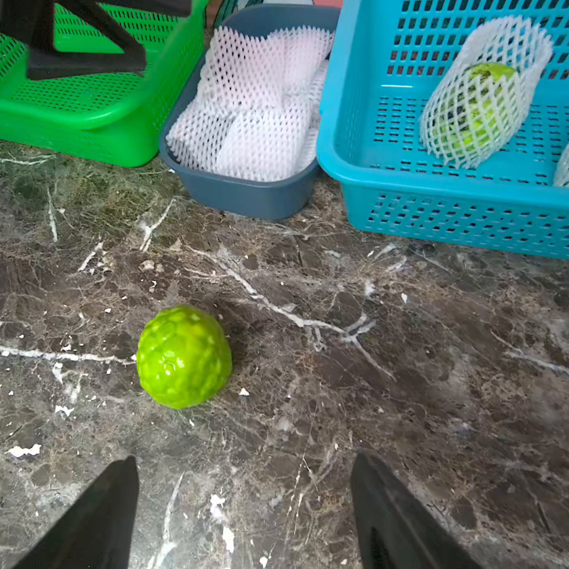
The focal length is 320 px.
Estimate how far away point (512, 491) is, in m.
0.225
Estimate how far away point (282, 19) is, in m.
0.373
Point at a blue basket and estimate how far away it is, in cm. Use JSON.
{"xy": [372, 115], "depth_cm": 36.7}
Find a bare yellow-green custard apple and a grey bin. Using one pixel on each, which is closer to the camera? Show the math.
Bare yellow-green custard apple: at (184, 351), depth ≈ 22.6 cm
Grey bin: at (273, 201), depth ≈ 30.0 cm
Compare the depths: 22.6 < 30.0
Closer to the camera: bare yellow-green custard apple
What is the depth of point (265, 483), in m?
0.250
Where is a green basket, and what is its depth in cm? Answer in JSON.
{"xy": [96, 117], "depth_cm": 29.7}
